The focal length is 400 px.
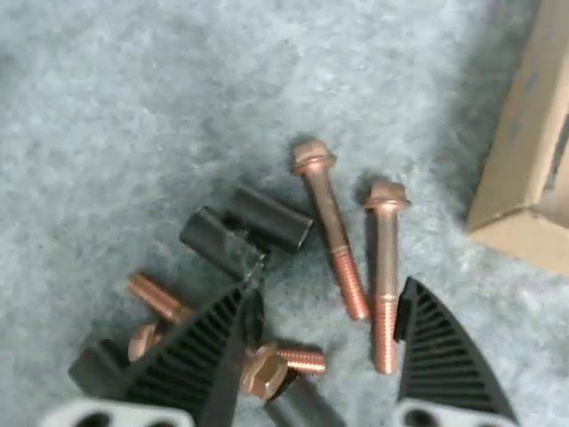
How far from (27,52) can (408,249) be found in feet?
0.658

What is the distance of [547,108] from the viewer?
130 mm

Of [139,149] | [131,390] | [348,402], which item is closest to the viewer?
[131,390]

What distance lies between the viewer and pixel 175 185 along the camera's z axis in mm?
175

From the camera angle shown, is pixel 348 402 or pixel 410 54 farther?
pixel 410 54

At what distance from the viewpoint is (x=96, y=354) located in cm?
15.0

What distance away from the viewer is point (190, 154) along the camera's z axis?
0.178 metres

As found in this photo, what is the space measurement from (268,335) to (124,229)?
75 mm

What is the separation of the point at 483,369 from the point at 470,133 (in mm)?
120

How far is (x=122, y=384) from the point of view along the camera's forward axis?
0.078 metres

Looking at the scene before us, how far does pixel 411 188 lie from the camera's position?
0.173m

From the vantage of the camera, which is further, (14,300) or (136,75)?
(136,75)

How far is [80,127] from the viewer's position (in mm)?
182

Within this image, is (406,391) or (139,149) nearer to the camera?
(406,391)

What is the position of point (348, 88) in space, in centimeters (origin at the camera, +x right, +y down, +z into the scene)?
(2.4, -5.8, 18.4)

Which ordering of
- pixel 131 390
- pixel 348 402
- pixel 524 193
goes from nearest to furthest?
1. pixel 131 390
2. pixel 524 193
3. pixel 348 402

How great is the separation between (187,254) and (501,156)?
0.432 ft

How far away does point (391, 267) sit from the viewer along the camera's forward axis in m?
0.157

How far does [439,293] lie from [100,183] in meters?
0.151

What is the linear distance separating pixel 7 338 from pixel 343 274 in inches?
5.45

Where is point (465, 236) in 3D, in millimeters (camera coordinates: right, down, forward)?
(71, 9, 167)

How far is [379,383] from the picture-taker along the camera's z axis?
0.154m

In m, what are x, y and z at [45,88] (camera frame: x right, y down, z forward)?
(-0.116, -0.059, 0.187)
